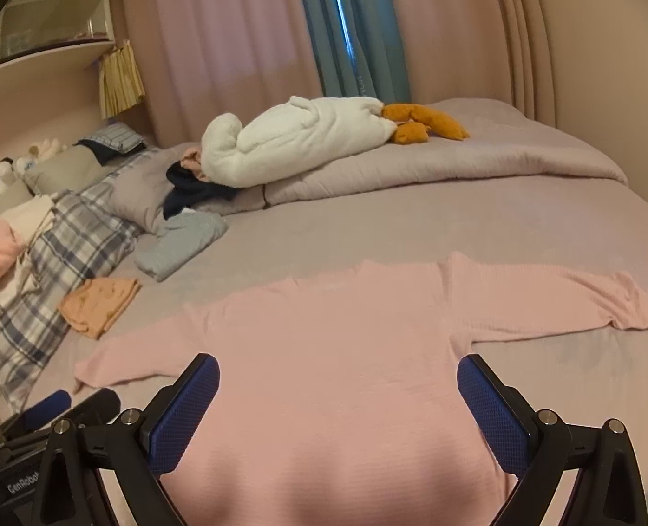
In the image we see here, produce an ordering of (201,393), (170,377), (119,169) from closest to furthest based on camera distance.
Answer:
(201,393)
(170,377)
(119,169)

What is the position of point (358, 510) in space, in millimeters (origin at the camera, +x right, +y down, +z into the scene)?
(26, 214, 179)

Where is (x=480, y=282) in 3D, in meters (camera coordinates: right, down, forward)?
(0.222, 0.026, 0.366)

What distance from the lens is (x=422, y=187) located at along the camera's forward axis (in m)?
0.649

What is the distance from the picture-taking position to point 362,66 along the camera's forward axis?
3.633 ft

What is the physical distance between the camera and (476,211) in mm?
516

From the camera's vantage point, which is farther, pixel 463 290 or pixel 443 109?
pixel 443 109

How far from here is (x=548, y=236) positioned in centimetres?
39.9

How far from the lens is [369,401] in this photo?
10.66 inches

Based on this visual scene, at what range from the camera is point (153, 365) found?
381mm

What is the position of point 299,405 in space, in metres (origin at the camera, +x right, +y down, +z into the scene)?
(-0.028, 0.154, 0.283)

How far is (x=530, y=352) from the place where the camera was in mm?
255

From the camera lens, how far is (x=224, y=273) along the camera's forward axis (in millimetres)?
550

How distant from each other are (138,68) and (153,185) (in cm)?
92.2

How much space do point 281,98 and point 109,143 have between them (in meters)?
0.877

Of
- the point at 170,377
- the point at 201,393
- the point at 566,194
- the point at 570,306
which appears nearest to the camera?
the point at 201,393

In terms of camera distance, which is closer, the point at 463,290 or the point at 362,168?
the point at 463,290

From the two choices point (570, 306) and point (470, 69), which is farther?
point (470, 69)

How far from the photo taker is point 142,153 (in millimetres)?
1105

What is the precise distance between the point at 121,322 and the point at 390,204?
64.6 cm

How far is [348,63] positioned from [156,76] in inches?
41.54

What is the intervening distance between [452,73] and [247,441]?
1.559 metres

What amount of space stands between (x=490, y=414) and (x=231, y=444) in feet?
0.920
